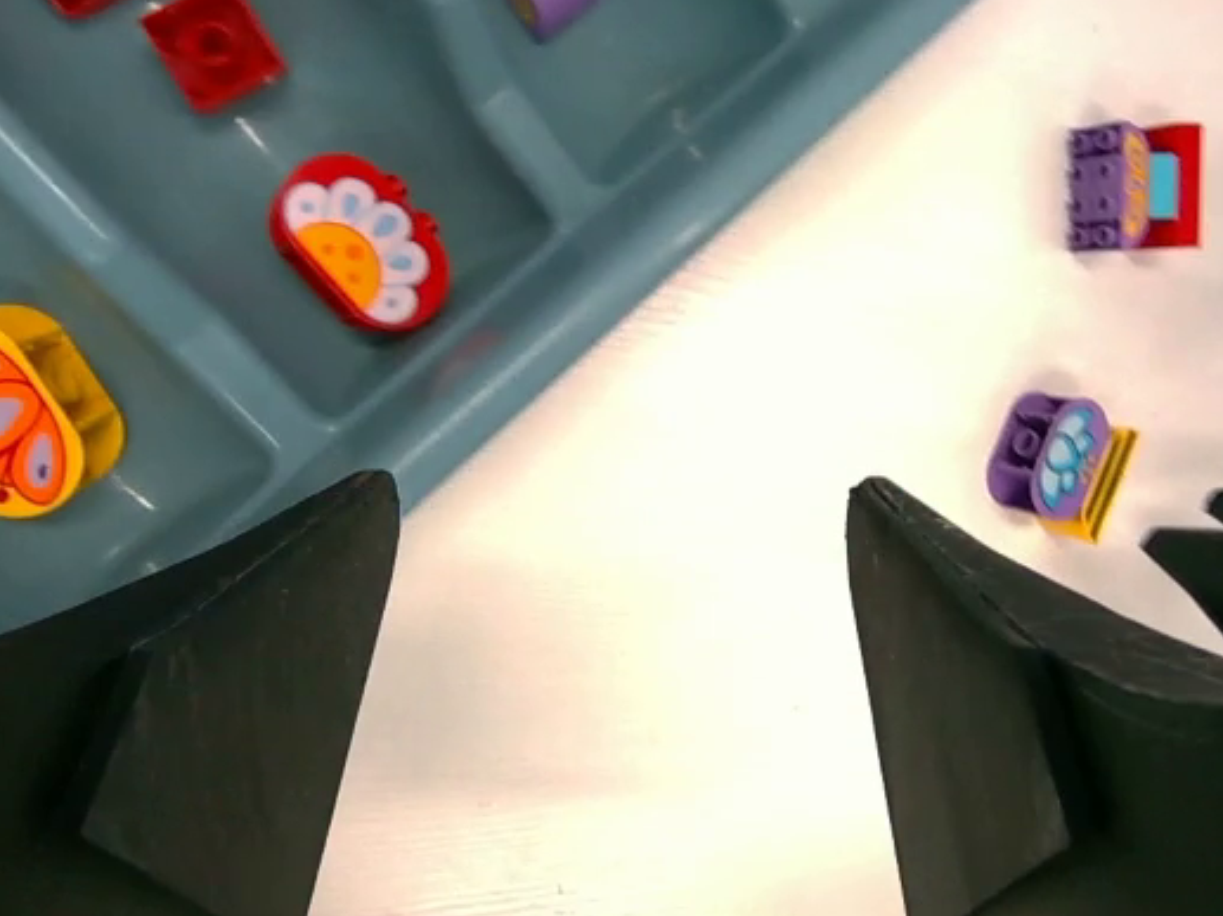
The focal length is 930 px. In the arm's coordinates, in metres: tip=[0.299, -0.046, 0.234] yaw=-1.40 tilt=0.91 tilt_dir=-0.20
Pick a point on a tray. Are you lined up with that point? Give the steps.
Tray: pixel (618, 159)
Going straight down, the gripper lands at: (442, 425)
Error right in the image ≈ 0.079 m
Error up in the image ≈ 0.092 m
Image right, in the arm's axes = (cos(yaw), sin(yaw)) = (cos(-1.40), sin(-1.40)) = (0.170, -0.985)
Image up, in the arm's axes = (-sin(yaw), cos(yaw)) = (0.985, 0.170)
Move = error right × image right + error up × image up = 0.079 × (0.170, -0.985) + 0.092 × (0.985, 0.170) = (0.104, -0.062) m
Target = tip + move = (0.299, -0.046) + (0.104, -0.062) = (0.403, -0.108) m
Length of the move = √(0.104² + (-0.062)²) = 0.121 m
Lined up (within 0.02 m)? 0.121 ≥ 0.02, so no
